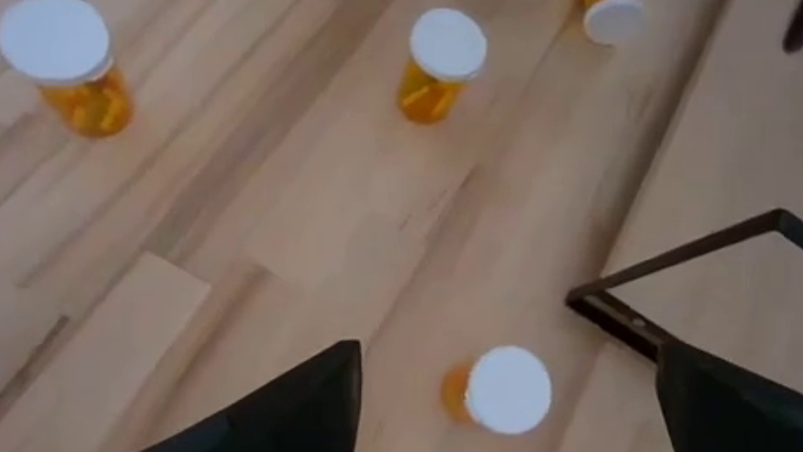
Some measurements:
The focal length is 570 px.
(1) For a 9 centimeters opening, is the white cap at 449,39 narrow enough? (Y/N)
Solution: Y
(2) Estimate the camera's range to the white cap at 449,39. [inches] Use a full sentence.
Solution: Looking through the camera, the white cap at 449,39 is about 13.1 inches away.
